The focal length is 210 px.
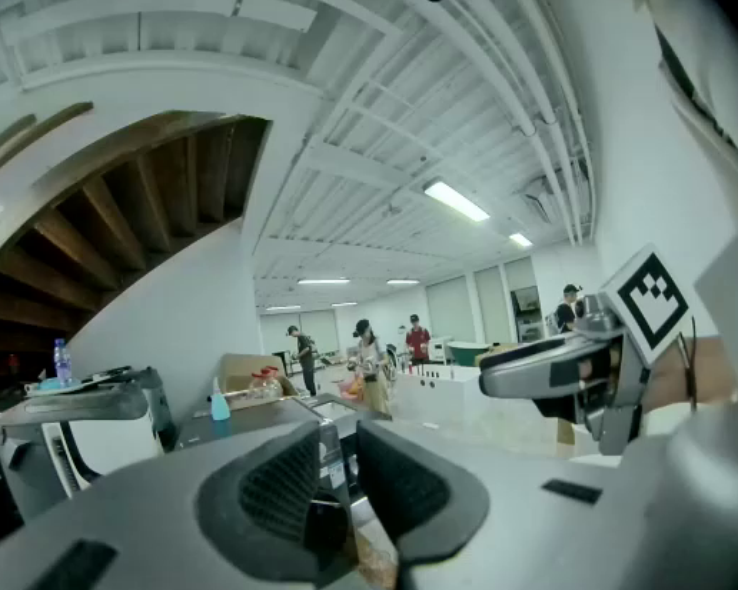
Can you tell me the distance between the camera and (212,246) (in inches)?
68.75

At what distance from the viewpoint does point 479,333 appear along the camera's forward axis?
5.703m

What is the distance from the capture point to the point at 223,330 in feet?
5.644

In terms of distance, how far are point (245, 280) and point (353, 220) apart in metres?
1.614

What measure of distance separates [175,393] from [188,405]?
0.504 ft

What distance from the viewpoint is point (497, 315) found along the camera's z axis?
18.502ft

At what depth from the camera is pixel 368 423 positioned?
10.3 cm

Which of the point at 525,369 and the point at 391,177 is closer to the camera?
the point at 525,369

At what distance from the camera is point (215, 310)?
168.9cm

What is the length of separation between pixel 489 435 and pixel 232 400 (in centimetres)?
282.4

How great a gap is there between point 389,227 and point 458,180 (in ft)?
4.099

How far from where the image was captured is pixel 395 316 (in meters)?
6.577

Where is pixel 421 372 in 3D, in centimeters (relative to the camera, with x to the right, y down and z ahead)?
(93.2, 132.8, 361.8)

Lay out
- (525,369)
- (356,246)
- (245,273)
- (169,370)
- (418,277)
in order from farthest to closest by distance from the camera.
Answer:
(418,277), (356,246), (245,273), (169,370), (525,369)

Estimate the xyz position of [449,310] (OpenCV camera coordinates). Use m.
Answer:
(2.334, 0.428, 6.154)

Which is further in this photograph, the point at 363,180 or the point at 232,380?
the point at 363,180

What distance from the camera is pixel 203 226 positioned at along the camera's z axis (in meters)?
1.653

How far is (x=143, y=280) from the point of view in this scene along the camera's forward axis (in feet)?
4.142

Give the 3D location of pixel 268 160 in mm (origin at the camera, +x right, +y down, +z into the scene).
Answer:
(-644, -923, 1247)

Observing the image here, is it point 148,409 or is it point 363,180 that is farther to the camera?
point 363,180

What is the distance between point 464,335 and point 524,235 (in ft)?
10.443

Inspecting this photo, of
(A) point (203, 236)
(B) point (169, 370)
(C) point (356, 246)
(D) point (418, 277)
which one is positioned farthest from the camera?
(D) point (418, 277)

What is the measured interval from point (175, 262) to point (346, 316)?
220.66 inches
